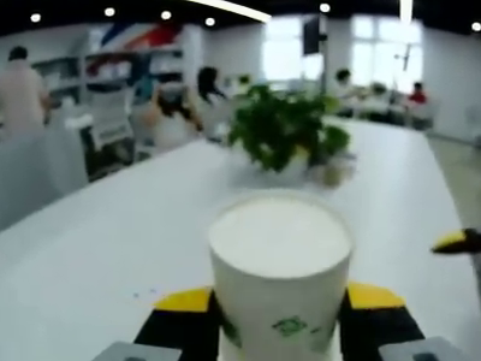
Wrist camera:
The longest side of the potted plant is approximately 376 millimeters.
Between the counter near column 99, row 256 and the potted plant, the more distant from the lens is the potted plant.
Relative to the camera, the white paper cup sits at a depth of 69 millimeters.
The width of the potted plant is 243 millimeters.
